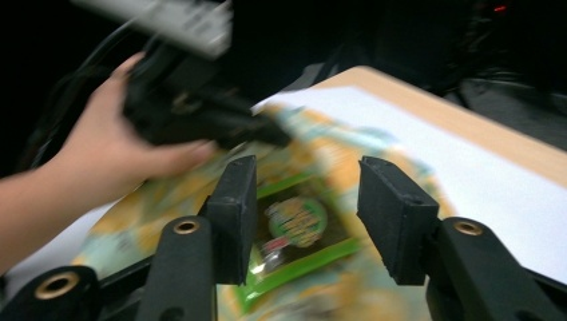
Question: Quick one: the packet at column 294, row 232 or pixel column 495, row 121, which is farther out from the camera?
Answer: Pixel column 495, row 121

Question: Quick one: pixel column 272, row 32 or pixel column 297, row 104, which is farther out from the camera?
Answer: Pixel column 272, row 32

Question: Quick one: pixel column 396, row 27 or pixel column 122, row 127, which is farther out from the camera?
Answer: Pixel column 396, row 27

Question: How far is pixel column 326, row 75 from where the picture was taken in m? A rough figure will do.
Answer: 1.5m

